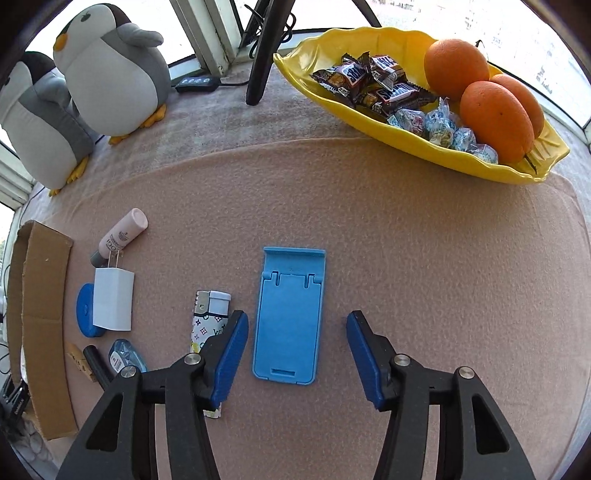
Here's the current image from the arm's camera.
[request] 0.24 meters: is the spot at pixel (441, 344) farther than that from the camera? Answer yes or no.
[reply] No
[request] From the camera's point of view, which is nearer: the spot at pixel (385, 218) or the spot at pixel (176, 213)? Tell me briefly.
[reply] The spot at pixel (385, 218) is nearer.
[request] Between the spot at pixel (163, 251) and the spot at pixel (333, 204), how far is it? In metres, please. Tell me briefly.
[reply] Looks like 0.128 meters.
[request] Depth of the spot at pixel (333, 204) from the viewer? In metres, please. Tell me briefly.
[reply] Looks like 0.144 meters.
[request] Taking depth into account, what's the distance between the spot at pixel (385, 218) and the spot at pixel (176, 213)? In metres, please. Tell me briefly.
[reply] Around 0.153 meters, point to point.
